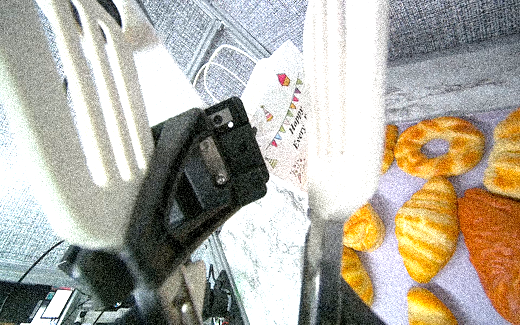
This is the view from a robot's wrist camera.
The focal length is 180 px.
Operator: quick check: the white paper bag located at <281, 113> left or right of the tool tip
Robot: right
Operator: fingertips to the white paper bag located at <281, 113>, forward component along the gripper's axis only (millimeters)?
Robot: 259 mm
